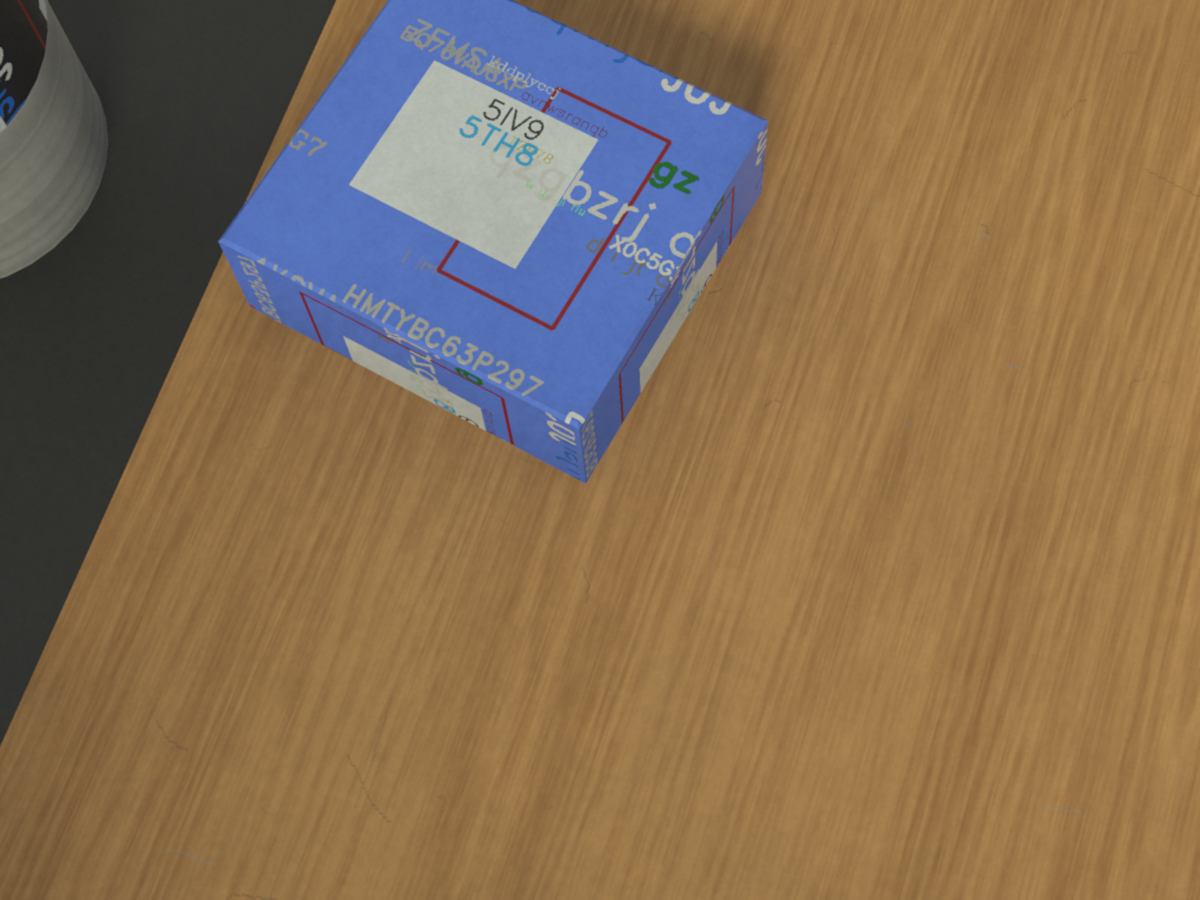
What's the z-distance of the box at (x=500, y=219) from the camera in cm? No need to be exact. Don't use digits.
Thirty-four centimetres.

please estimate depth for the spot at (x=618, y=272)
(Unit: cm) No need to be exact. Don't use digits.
Thirty-three centimetres.

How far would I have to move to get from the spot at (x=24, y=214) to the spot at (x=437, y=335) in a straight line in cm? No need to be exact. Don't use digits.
Nine centimetres.

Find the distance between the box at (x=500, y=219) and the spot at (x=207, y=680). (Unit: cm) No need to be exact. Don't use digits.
Ten centimetres.

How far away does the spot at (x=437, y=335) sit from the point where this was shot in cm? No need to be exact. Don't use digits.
Thirty-three centimetres.

